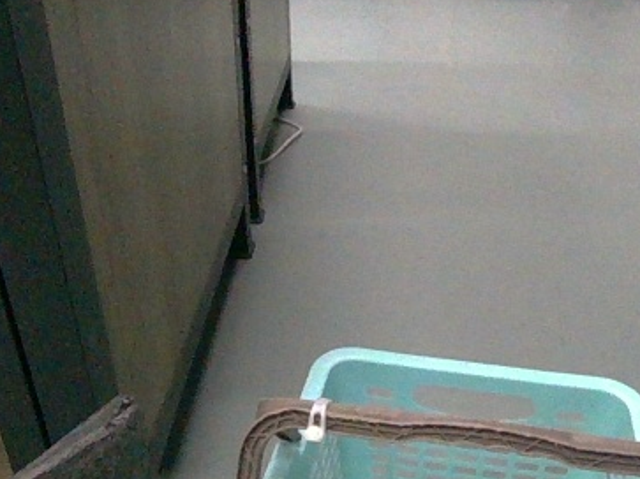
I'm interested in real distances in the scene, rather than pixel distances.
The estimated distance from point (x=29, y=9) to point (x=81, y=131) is 94 mm.
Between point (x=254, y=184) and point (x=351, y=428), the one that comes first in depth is point (x=351, y=428).
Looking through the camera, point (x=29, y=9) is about 386 mm away.
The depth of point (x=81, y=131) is 464 mm.
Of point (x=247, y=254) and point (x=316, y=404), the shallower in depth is point (x=316, y=404).
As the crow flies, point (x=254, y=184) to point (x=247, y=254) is 130 mm.
